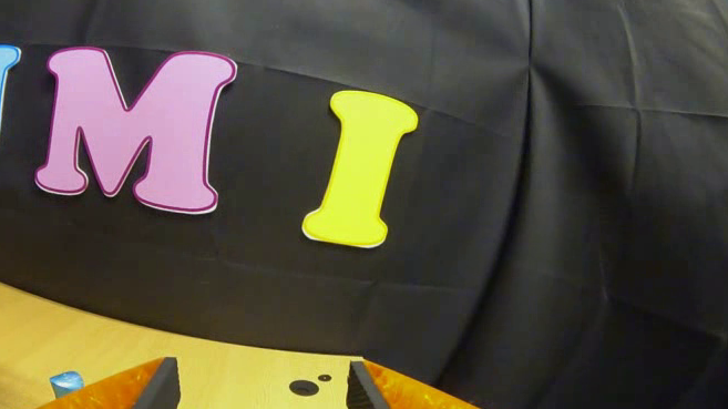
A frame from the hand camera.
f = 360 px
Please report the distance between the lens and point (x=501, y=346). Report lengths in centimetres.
~70.1 cm
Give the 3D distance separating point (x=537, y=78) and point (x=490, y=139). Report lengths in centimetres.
~21.9 cm
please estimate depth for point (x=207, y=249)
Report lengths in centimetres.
~58.2 cm
